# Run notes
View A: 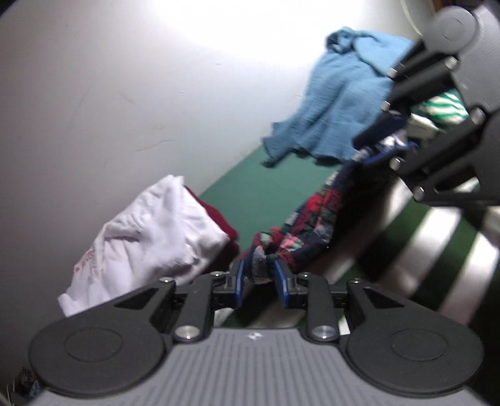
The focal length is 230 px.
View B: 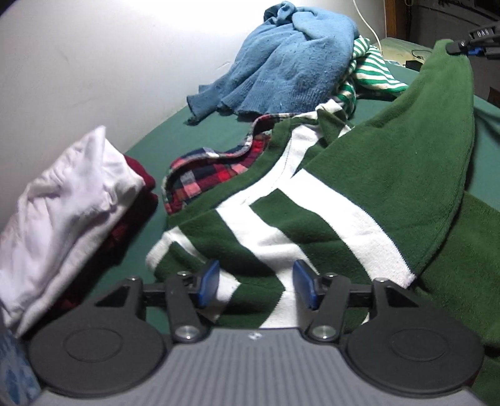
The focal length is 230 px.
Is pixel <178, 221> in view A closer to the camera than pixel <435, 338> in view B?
Nope

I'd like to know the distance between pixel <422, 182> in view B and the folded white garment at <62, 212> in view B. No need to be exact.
338 mm

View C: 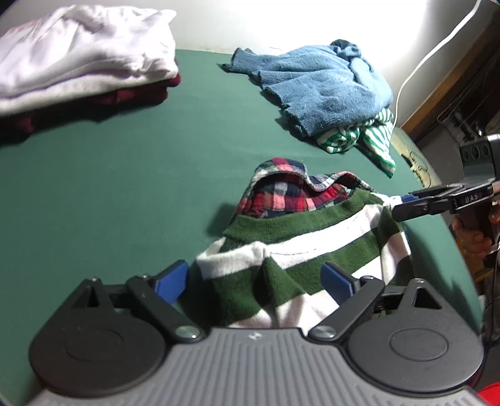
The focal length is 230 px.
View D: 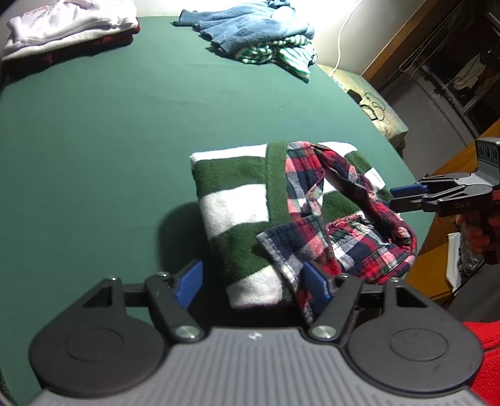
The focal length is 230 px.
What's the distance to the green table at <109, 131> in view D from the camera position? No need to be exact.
217 mm

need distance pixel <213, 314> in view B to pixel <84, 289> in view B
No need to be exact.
172 mm

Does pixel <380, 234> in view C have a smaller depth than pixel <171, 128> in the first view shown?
Yep

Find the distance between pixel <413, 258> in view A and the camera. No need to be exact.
165 mm

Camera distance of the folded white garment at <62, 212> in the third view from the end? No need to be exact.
181 mm

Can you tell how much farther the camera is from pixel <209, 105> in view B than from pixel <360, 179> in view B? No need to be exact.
180 mm

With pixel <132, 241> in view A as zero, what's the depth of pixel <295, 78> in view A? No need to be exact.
158 mm

